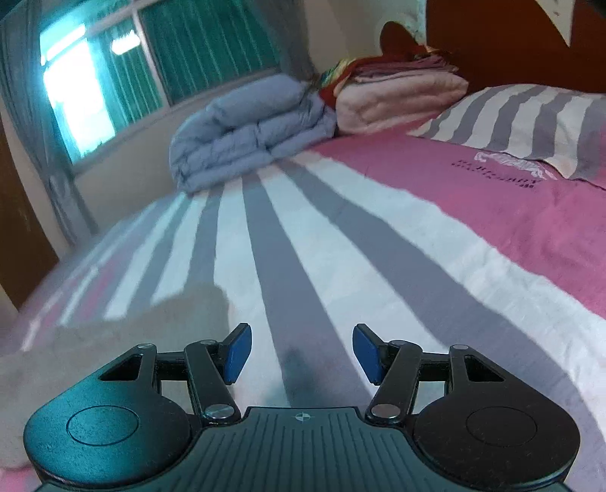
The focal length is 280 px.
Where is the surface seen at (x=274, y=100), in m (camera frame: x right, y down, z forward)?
(-0.091, -0.487, 0.752)

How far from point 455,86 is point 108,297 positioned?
1.173 metres

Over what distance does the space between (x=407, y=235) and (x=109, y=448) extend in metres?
0.284

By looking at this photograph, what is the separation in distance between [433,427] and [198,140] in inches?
36.05

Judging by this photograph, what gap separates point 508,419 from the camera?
0.044 m

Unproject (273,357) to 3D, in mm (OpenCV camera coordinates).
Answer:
(-23, 71, 198)

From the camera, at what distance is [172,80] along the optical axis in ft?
4.619

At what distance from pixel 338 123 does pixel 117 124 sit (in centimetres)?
161.7

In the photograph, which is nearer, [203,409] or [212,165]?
[203,409]

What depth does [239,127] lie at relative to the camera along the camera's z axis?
0.800m

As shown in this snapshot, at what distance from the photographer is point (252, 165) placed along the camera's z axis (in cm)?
80.1

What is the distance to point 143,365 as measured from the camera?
0.230ft

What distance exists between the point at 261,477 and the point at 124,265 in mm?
605

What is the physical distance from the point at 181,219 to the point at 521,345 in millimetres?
668

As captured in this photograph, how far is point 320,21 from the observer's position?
1.388 metres

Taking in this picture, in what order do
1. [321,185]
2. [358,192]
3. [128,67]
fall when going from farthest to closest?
[128,67] > [321,185] > [358,192]

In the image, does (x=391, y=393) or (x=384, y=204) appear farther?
(x=384, y=204)

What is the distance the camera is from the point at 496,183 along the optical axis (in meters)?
0.318

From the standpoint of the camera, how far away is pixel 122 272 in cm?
47.9

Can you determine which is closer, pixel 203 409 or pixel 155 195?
pixel 203 409

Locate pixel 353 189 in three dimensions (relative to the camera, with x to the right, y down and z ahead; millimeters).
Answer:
(76, -111, 425)

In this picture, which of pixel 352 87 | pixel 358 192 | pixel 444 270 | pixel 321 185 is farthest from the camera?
pixel 352 87

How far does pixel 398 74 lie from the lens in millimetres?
735
